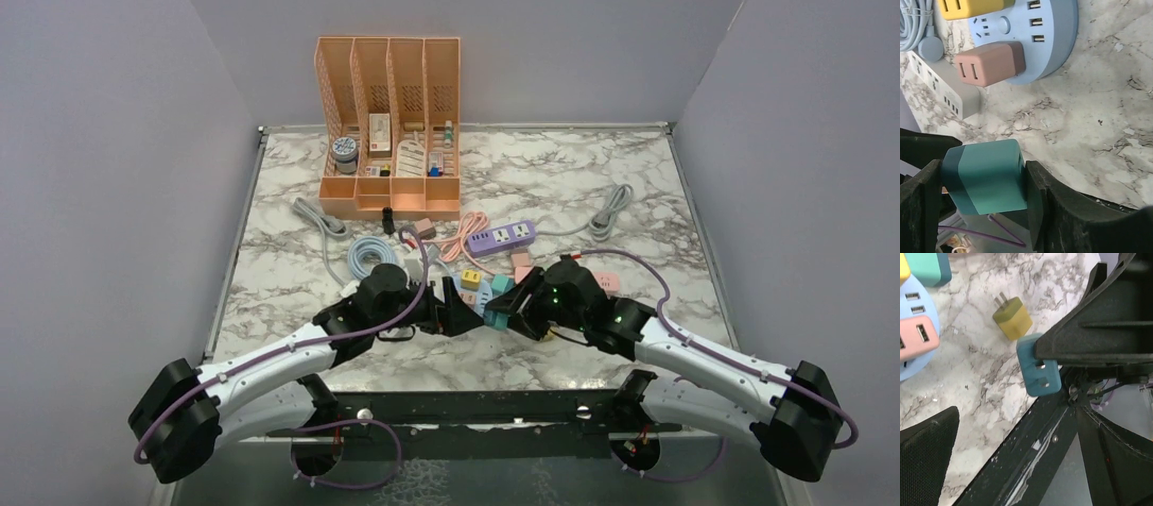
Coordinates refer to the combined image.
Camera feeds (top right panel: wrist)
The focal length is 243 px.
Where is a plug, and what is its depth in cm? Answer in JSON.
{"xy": [985, 177], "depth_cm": 13.0}
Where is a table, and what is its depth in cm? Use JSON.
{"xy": [1149, 123], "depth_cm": 17.9}
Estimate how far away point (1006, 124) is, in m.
0.334
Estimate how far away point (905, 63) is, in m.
0.538
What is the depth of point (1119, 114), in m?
0.195
